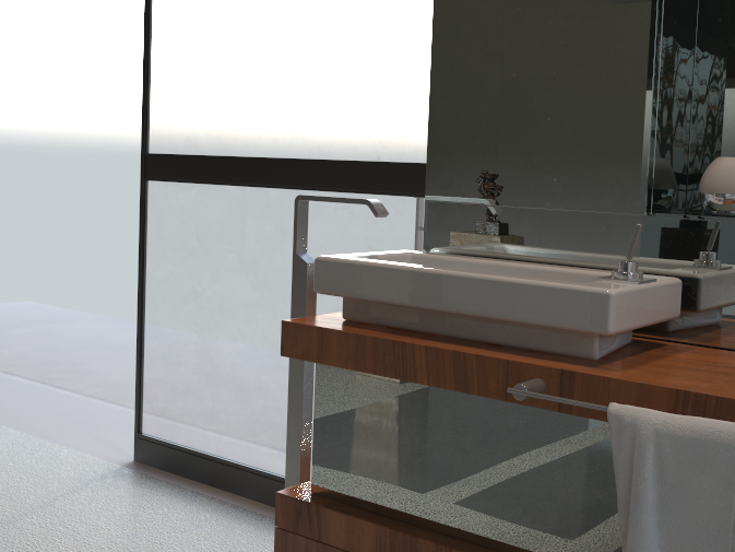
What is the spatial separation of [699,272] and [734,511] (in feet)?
2.29

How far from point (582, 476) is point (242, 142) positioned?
13.7ft

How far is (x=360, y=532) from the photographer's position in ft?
6.96

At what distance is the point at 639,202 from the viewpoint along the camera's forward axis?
2.13 meters

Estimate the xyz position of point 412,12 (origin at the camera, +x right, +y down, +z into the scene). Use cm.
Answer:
(24, -141, 512)

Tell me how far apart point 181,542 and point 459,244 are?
1152 millimetres

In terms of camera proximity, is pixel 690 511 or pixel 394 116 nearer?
pixel 690 511

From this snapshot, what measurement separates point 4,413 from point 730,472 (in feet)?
10.8

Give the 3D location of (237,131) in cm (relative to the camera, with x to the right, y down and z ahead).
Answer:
(-76, -85, 569)

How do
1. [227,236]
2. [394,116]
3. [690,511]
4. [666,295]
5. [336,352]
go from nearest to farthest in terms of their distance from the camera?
[690,511] < [666,295] < [336,352] < [394,116] < [227,236]

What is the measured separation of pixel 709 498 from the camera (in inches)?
60.3

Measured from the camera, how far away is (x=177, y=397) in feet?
29.5

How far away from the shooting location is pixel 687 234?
209 centimetres

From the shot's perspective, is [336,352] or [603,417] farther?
[336,352]

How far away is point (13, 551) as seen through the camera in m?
2.68

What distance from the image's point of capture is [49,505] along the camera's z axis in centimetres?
303

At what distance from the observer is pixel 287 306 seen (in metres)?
5.47

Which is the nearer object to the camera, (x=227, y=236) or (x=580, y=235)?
(x=580, y=235)

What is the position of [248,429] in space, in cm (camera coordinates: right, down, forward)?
(-99, 128, 824)

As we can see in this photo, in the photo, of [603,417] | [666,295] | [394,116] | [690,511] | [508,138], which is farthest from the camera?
[394,116]

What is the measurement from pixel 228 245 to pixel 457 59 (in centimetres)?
343

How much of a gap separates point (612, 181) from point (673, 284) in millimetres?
300

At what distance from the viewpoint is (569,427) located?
6.02 ft
